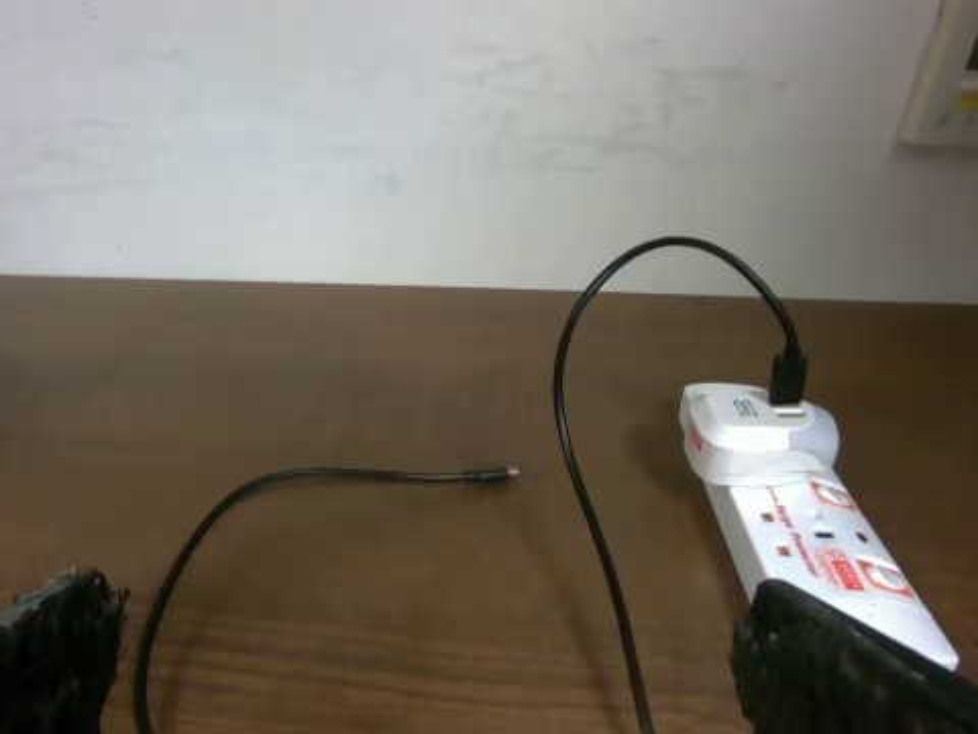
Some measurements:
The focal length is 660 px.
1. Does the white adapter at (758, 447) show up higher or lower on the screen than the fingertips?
Higher
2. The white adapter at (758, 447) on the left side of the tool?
No
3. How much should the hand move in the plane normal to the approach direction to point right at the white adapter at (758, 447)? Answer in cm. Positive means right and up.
[16, -10]
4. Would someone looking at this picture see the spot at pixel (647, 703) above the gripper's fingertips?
No
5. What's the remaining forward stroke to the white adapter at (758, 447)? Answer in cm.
21
